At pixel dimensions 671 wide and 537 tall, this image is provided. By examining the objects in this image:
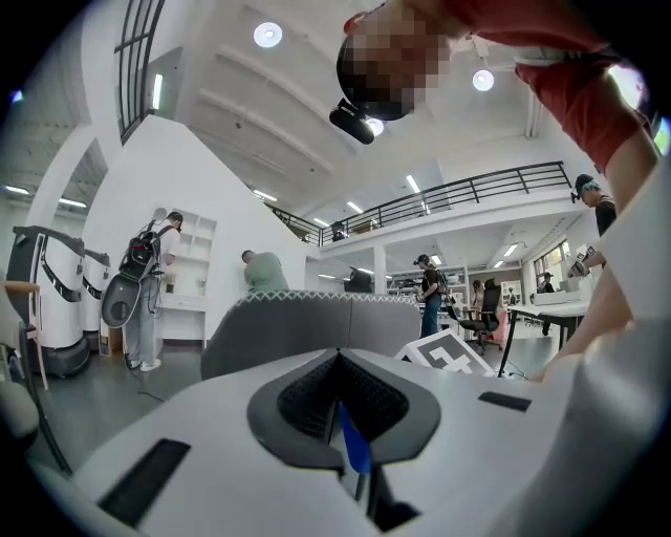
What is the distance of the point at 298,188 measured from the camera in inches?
239.77

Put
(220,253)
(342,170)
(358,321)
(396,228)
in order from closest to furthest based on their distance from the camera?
1. (358,321)
2. (220,253)
3. (396,228)
4. (342,170)

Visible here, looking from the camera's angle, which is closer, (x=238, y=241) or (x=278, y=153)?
(x=238, y=241)

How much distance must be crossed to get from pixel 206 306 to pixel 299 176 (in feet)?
18.452

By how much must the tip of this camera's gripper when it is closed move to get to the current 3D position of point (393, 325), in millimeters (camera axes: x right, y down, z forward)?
(78, 32, 110)

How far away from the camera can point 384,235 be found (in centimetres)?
409.1

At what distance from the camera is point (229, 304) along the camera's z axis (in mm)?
2106

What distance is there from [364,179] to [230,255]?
467.5cm

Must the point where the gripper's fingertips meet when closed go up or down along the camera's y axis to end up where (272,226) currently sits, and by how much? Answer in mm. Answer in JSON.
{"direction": "up", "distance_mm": 866}

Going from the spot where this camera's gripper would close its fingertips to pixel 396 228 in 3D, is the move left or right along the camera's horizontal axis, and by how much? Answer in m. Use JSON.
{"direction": "right", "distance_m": 1.540}

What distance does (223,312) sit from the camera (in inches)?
80.00

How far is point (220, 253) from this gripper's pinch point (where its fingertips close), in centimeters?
262.2

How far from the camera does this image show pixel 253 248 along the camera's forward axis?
8.237 ft

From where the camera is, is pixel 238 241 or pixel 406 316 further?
pixel 238 241

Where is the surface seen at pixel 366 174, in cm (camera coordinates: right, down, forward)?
(102.1, -313.8, 479.0)

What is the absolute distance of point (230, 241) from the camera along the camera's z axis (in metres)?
2.194

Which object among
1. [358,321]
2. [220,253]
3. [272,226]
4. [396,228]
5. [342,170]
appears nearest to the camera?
[358,321]

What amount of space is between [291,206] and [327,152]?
10.176 feet

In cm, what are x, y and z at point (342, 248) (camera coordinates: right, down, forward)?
(20.8, -65.5, 503.7)

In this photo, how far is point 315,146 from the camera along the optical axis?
4368 millimetres

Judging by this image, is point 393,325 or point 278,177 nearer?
point 393,325

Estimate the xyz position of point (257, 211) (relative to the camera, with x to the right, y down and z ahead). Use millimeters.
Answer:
(-1429, -1043, 2626)

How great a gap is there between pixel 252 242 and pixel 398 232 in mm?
3370

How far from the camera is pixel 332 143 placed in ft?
14.020

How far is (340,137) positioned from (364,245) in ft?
11.445

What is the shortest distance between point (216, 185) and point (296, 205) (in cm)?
512.4

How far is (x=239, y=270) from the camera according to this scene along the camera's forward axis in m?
2.290
